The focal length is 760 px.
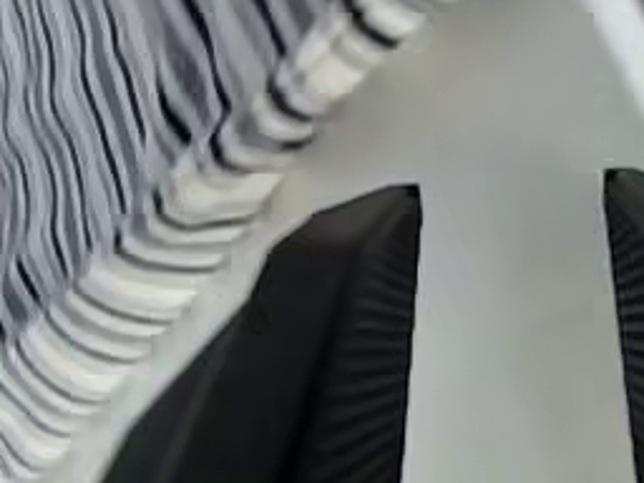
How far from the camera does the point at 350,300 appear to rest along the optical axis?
0.069 meters

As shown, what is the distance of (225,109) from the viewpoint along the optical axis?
0.155 m

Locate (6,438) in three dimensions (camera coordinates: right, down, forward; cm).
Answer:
(-9.3, 5.8, 25.9)

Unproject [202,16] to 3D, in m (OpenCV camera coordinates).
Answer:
(-0.025, -0.049, 0.167)

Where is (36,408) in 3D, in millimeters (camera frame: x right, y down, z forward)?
(-80, 47, 243)

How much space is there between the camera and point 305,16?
13.6 centimetres

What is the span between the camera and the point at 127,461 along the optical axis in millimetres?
65

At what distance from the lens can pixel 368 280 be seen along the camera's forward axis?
7.3 centimetres

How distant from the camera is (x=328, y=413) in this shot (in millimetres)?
63

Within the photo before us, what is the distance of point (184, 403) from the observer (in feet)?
0.213

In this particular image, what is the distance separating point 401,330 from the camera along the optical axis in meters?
0.081

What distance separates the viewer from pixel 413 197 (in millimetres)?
89
